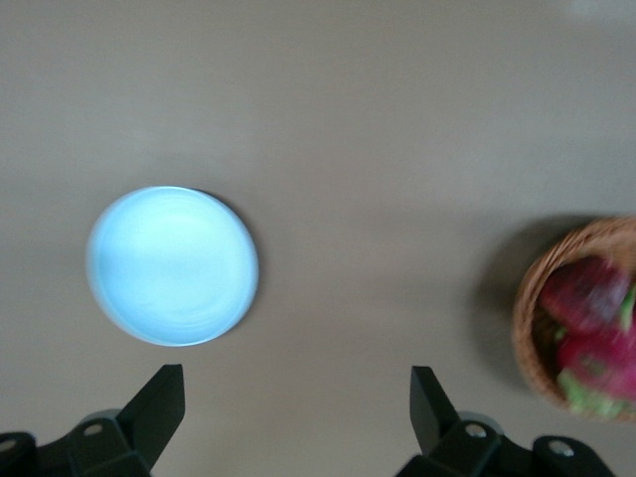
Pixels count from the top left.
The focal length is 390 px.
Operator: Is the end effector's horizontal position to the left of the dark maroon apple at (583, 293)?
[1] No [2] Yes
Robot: 2
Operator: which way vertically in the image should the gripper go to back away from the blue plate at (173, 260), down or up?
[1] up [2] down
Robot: 2
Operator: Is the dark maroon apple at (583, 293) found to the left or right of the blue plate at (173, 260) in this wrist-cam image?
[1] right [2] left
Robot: 1
